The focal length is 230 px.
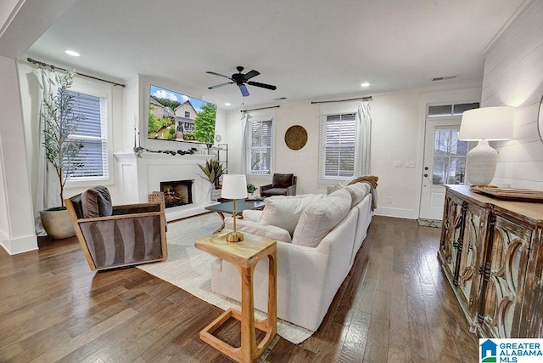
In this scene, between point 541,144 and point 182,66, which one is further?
point 182,66

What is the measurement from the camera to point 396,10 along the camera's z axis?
7.38 feet

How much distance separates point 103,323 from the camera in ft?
5.40

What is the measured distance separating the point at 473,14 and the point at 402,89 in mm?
2405

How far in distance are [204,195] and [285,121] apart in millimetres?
2738

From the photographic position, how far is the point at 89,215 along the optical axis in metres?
2.27

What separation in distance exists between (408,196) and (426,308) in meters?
3.32

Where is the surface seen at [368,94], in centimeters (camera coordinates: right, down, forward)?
(209, -186, 489)

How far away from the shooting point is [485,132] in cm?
212

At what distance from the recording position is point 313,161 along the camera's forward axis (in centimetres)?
558

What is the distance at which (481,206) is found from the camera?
1.56 meters

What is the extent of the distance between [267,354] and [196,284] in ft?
3.41

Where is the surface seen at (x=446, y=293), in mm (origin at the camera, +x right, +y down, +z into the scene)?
(1589, 1016, 2068)

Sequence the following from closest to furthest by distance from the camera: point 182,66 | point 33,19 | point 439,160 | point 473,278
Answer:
point 473,278 < point 33,19 < point 182,66 < point 439,160

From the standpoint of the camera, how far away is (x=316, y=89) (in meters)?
4.80

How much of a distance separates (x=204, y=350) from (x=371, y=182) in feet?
10.7

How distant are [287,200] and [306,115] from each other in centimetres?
415

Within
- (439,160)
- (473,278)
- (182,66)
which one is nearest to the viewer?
(473,278)

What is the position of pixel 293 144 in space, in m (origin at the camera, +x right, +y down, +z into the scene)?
(0.55, -0.93, 5.79)

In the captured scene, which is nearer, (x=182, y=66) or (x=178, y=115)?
(x=182, y=66)

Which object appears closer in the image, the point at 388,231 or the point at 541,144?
the point at 541,144

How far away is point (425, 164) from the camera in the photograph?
452cm

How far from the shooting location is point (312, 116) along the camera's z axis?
5.50m
